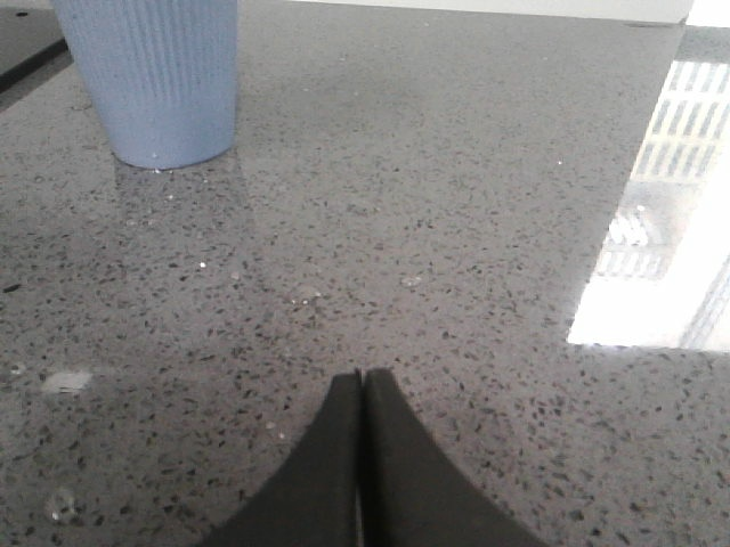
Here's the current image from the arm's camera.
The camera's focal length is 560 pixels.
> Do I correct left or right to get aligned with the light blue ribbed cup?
left
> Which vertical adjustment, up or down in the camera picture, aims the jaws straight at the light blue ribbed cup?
up
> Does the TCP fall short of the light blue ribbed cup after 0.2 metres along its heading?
no
